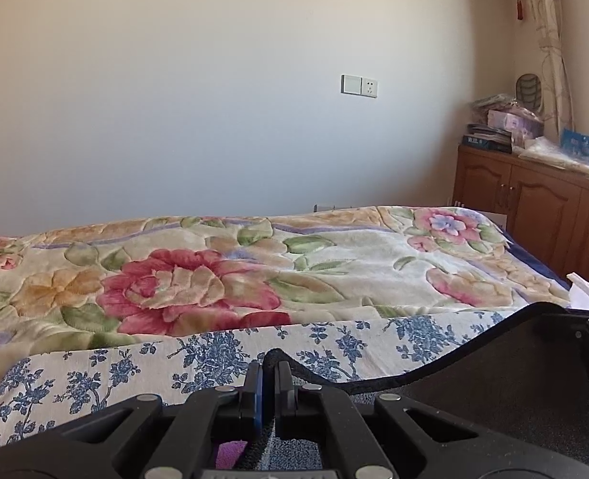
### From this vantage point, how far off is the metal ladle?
no metal ladle in view

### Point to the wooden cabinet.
x=555, y=206

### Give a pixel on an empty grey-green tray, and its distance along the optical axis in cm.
not in frame

